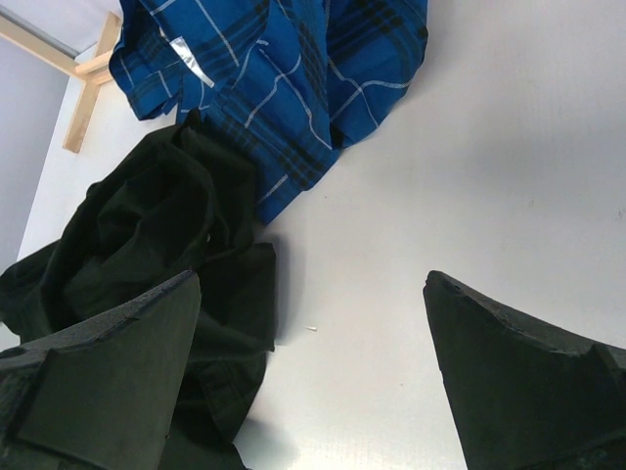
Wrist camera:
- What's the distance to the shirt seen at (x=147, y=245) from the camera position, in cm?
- 29.9 centimeters
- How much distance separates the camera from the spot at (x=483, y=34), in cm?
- 29.9 centimeters
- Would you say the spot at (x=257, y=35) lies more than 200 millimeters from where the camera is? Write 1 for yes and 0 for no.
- 1
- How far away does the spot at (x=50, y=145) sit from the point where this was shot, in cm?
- 74.4 centimeters
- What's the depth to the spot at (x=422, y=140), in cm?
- 30.4 centimeters
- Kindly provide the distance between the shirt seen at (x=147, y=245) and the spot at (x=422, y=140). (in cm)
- 23.3 centimeters
